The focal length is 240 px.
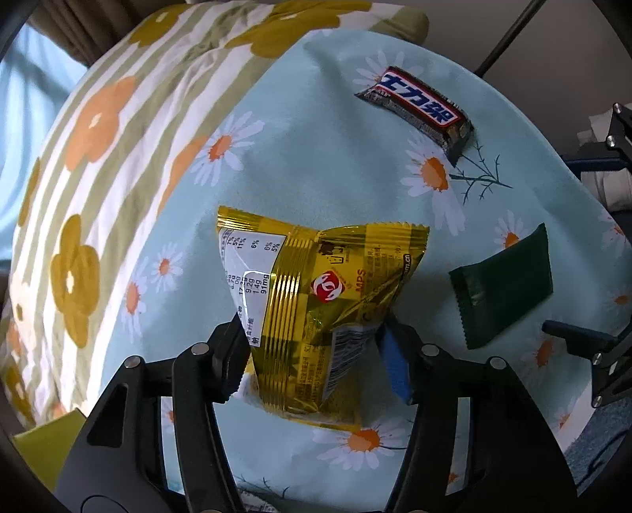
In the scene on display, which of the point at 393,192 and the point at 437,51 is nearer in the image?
the point at 393,192

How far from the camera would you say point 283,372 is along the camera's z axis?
0.08 meters

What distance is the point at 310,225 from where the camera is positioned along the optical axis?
0.424 ft

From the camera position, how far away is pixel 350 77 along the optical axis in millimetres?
140

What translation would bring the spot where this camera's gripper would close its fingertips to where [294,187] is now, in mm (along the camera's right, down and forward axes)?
(-12, -66, 2)

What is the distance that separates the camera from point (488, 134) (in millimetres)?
127

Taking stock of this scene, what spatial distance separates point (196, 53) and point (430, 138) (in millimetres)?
560

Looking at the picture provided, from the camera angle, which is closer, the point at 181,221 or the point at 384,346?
the point at 384,346

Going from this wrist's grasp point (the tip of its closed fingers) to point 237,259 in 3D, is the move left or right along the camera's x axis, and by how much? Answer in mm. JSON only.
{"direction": "left", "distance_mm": 27}

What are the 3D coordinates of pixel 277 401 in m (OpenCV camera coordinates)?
(-0.015, 0.062, 0.080)

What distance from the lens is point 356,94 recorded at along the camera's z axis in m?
0.14

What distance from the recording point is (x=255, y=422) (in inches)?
4.50

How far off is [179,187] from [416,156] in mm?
159

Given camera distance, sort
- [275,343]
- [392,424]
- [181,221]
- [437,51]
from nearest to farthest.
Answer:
[275,343]
[392,424]
[181,221]
[437,51]

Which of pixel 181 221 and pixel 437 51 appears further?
pixel 437 51

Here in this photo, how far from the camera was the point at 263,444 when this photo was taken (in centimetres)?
11.1

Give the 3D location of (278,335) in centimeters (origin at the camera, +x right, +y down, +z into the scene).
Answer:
(-1.3, 3.1, 7.6)

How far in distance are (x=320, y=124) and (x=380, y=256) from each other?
98mm

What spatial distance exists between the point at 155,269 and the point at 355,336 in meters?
0.14

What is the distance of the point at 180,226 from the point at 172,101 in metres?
0.41

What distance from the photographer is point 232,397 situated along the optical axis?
11.7 centimetres

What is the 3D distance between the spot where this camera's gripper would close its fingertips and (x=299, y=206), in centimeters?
5.5

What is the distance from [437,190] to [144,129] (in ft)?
1.70

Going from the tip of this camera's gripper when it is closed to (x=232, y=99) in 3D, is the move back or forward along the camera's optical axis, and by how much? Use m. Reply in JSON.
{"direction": "forward", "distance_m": 0.163}

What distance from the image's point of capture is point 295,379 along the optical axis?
7.7 cm

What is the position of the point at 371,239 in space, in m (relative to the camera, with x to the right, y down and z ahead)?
(0.018, -0.001, 0.081)

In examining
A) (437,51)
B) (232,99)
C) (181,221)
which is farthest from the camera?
(437,51)
